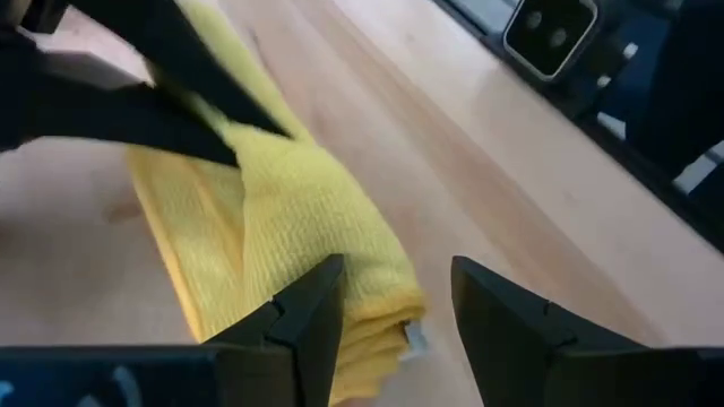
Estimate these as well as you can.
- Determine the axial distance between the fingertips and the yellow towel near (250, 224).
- 10 millimeters
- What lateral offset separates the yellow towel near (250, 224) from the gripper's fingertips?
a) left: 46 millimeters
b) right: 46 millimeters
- a) left: 46 millimeters
